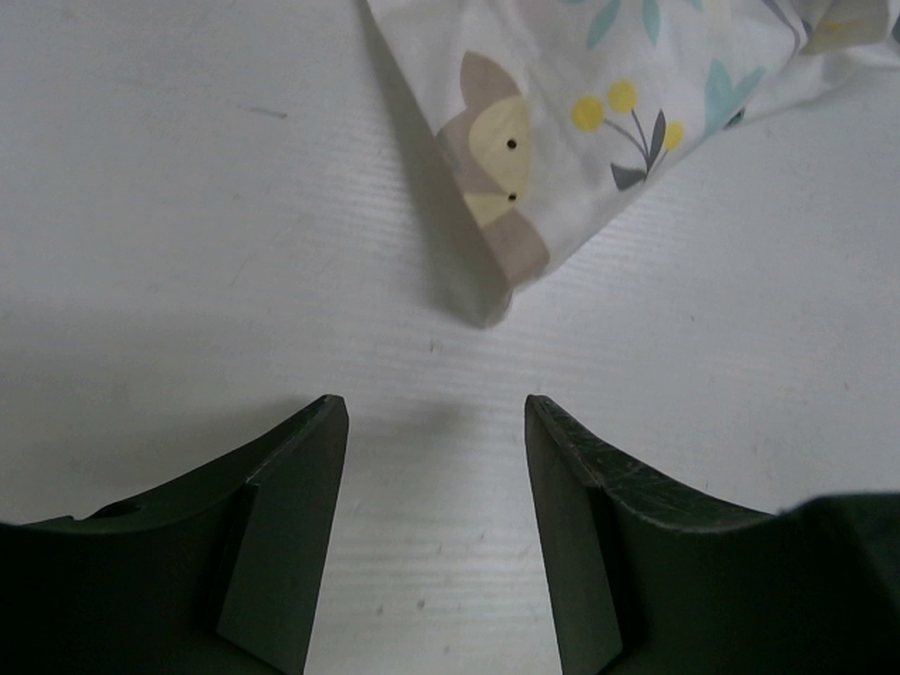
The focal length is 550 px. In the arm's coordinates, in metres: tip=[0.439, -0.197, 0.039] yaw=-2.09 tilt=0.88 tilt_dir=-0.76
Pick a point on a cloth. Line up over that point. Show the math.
Cloth: pixel (560, 106)
Where the gripper would land: (417, 396)
Gap right in the picture ≈ 0.029 m
Gap up in the picture ≈ 0.076 m
Picture right, in the arm's axes = (cos(yaw), sin(yaw)) = (cos(-2.09), sin(-2.09)) = (-0.496, -0.868)
Picture up, in the arm's axes = (-sin(yaw), cos(yaw)) = (0.868, -0.496)
Move = gap right × picture right + gap up × picture up = 0.029 × (-0.496, -0.868) + 0.076 × (0.868, -0.496) = (0.052, -0.063) m
Goal = tip + move = (0.439, -0.197) + (0.052, -0.063) = (0.491, -0.260) m
Length of the move = √(0.052² + (-0.063)²) = 0.082 m
Lined up already (within 0.02 m)? 0.082 ≥ 0.02, so no
